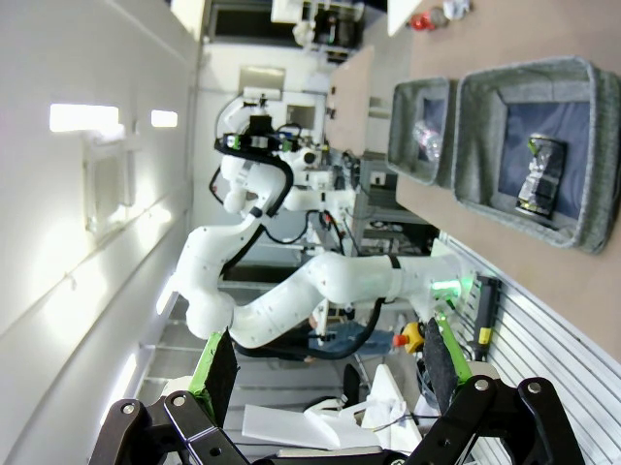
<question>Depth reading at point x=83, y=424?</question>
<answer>Roughly 6.6 ft from the viewpoint.</answer>
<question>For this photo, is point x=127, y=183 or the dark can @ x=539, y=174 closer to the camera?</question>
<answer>The dark can @ x=539, y=174 is the nearer one.</answer>
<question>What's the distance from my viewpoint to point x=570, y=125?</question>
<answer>Point x=570, y=125 sits about 1.2 ft away.</answer>
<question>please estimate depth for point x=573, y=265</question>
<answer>1.2 ft.</answer>
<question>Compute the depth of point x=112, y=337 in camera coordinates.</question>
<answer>About 9.0 ft.</answer>
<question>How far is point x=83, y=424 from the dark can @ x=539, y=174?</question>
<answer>Looks like 9.7 ft.</answer>
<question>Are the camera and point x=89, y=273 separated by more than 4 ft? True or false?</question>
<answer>True.</answer>
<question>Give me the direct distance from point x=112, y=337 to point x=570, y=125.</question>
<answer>10.9 ft or so.</answer>
